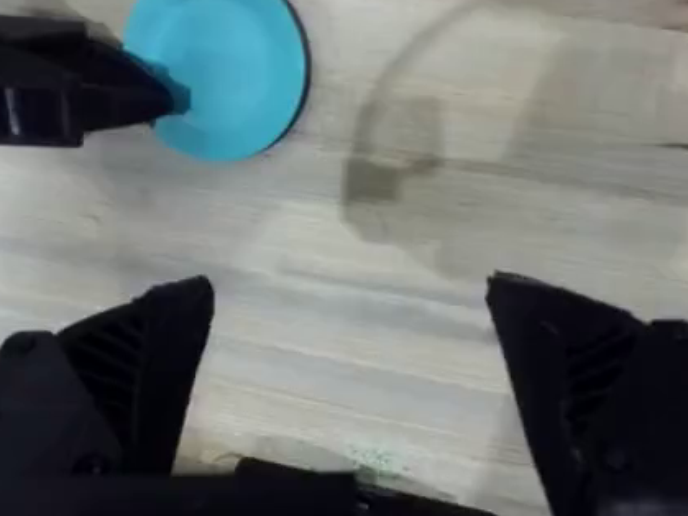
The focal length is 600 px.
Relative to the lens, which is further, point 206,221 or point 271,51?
point 206,221

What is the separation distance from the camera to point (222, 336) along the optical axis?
428 mm

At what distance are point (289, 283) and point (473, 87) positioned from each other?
0.17 m

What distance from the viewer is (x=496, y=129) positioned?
349 mm

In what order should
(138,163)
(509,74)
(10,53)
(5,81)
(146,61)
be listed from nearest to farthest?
(5,81) → (10,53) → (509,74) → (146,61) → (138,163)

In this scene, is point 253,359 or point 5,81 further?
point 253,359

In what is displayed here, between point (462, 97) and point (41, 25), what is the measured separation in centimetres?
24.2

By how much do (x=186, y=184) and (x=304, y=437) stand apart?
0.661 feet

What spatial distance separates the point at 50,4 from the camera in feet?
1.22

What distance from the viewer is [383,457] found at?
1.435ft

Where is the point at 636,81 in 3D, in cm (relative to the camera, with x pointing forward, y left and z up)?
(32.7, -16.0, 9.7)

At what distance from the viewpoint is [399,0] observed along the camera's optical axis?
1.102ft

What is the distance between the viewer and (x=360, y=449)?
43.9 cm

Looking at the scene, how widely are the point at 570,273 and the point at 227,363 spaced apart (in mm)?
243

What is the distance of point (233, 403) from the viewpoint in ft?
1.46

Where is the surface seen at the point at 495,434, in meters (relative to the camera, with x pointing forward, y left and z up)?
(0.415, -0.104, -0.122)

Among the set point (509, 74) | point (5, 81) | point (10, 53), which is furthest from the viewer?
point (509, 74)

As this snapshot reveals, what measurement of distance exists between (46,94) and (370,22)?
0.579 ft

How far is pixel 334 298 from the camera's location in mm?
403

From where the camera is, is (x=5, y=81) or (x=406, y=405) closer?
(x=5, y=81)

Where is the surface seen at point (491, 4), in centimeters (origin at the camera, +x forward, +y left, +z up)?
(32.8, -8.1, 14.0)

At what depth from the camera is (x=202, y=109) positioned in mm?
371

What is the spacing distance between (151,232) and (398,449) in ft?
0.76
